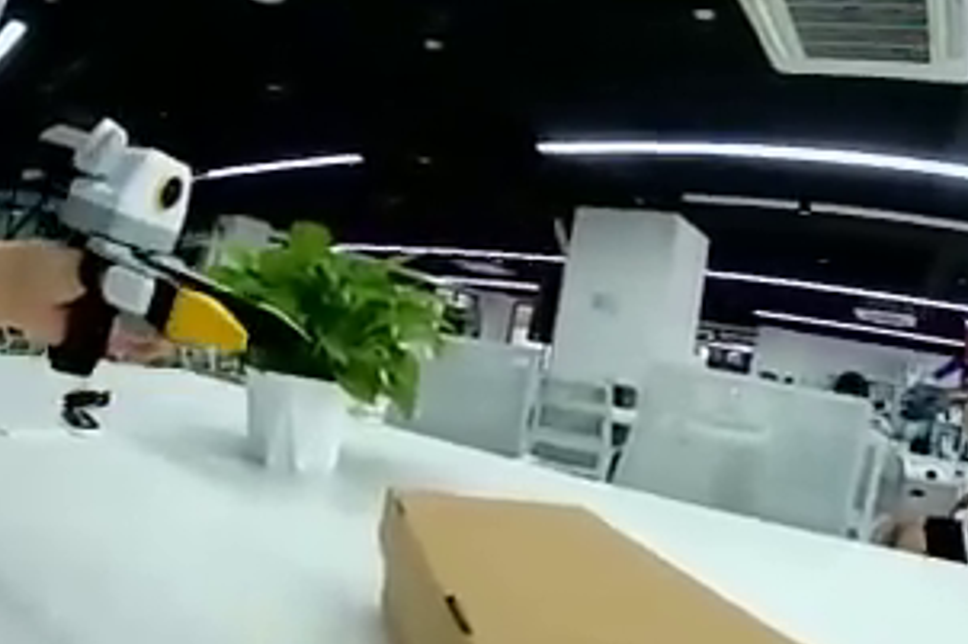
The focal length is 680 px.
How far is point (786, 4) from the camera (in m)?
2.136
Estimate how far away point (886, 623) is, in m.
0.580
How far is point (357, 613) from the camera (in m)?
0.459
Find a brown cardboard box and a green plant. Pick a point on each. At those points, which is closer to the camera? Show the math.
Brown cardboard box: at (549, 639), depth ≈ 24.8 cm
Green plant: at (370, 322), depth ≈ 87.7 cm
Comparison: 24.8 < 87.7
Answer: brown cardboard box
